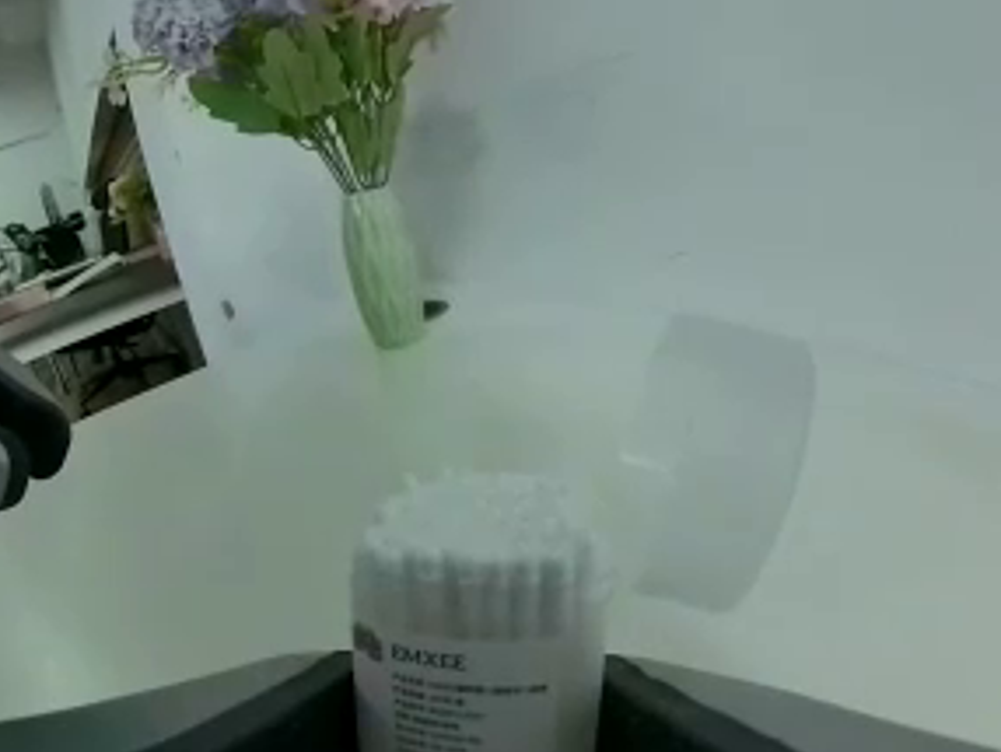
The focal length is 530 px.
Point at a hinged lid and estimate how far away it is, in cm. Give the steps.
Pixel: (722, 445)
Edge pixels: (624, 439), (796, 487)
Size in pixels = sqrt((796 - 624)^2 + (487 - 439)^2) = 179 px
Actual size ≈ 8.6 cm
Depth = focal length * actual size / size in pixels = 530 * 8.6 / 179 = 25.5 cm
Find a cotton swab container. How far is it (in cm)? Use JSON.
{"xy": [477, 676], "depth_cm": 7.4}
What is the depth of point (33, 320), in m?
1.28
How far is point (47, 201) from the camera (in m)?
3.93
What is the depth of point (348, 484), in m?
0.28
